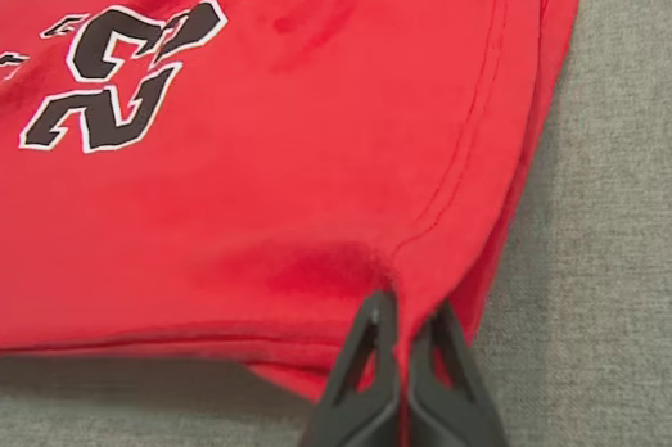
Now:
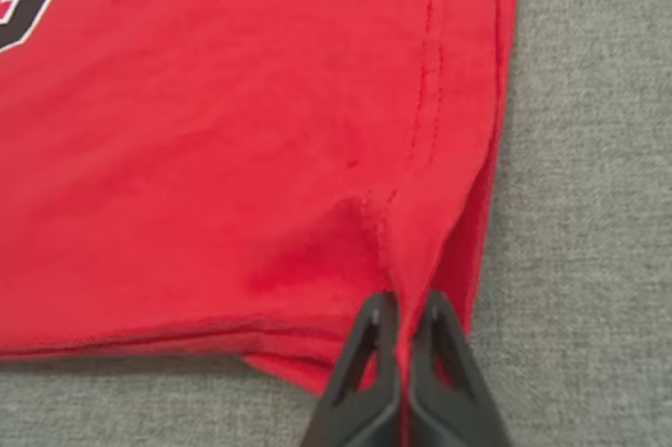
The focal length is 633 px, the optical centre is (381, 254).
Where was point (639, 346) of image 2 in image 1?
out of view
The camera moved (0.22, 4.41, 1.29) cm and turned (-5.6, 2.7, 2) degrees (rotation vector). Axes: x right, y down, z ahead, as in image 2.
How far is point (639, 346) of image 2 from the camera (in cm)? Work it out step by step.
In image 1: out of view, so can't triangulate
Estimated depth: about 10.9 cm
